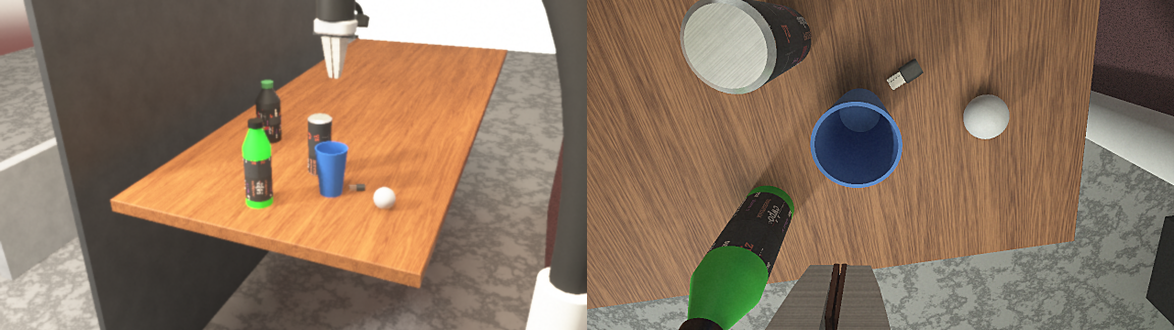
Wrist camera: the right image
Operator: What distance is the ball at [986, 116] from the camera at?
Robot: 11.8 inches.
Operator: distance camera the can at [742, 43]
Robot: 7.2 inches.
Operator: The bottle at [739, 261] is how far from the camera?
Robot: 10.1 inches.
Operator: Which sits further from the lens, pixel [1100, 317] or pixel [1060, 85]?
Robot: Pixel [1100, 317].
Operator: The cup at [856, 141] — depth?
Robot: 12.7 inches.
